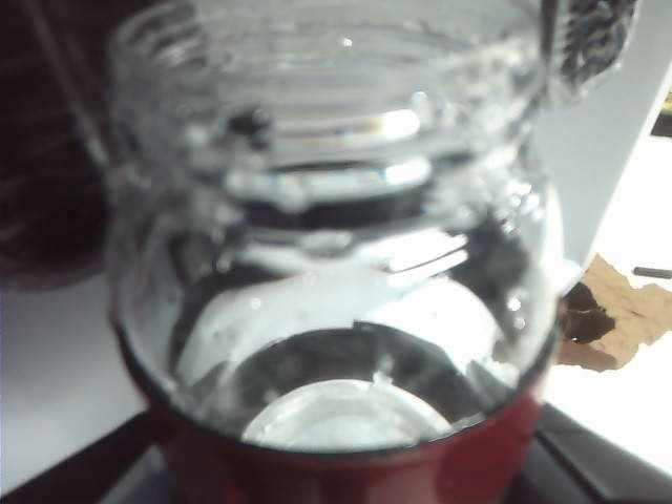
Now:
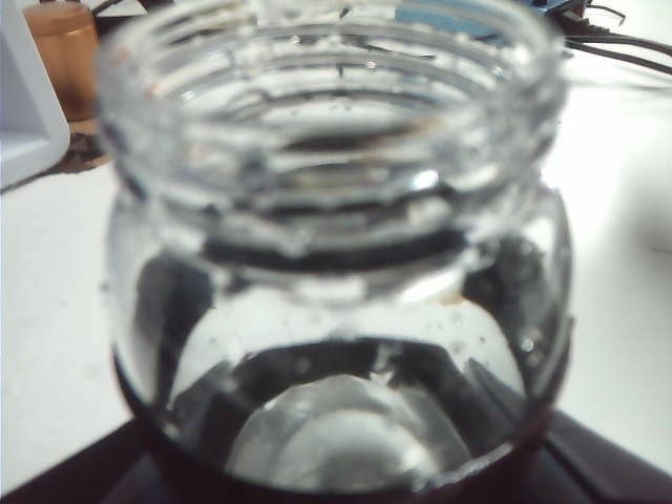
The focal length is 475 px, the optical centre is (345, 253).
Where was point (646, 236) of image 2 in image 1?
out of view
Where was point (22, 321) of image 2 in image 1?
out of view
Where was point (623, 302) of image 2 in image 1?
out of view
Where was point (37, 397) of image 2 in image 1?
out of view
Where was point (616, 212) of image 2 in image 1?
out of view
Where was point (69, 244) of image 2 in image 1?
out of view
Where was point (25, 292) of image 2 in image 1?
out of view
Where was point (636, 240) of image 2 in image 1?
out of view
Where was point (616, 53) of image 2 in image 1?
out of view
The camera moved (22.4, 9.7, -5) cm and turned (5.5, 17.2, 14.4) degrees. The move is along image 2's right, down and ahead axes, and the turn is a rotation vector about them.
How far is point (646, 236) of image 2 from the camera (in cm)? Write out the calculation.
Same point in image 1: out of view, so can't triangulate
Depth by eye ≈ 22.4 cm
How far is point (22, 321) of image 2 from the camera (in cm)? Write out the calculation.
Same point in image 1: out of view, so can't triangulate
Depth by eye ≈ 19.3 cm
